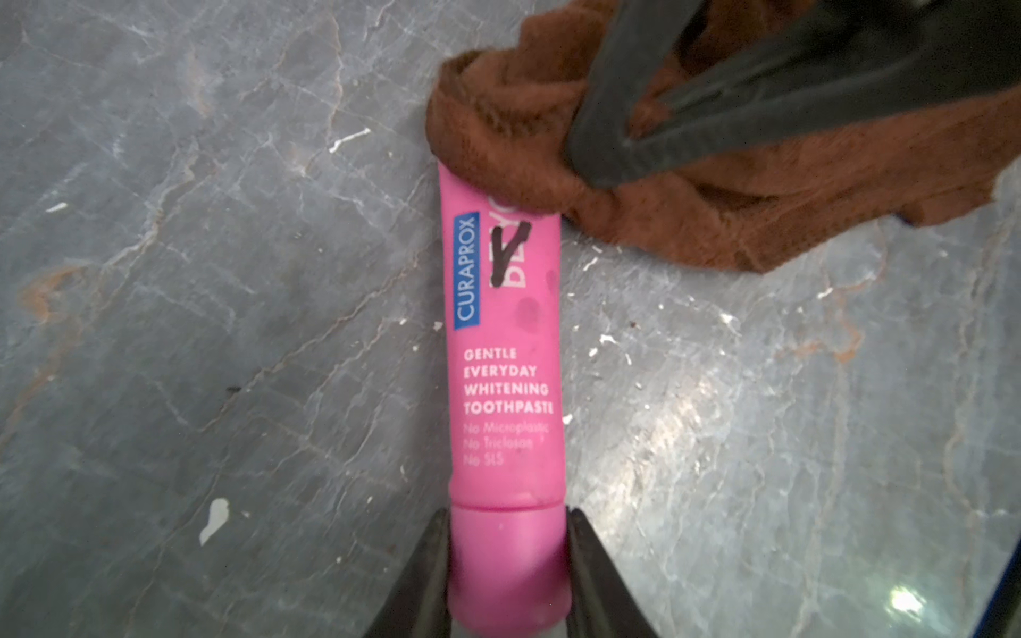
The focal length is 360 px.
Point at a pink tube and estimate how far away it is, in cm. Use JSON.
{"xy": [508, 588], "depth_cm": 7.6}
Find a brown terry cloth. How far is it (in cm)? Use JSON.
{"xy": [742, 209], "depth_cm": 11.3}
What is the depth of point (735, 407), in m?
0.117
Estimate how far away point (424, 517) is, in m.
0.104
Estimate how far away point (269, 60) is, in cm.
12.8
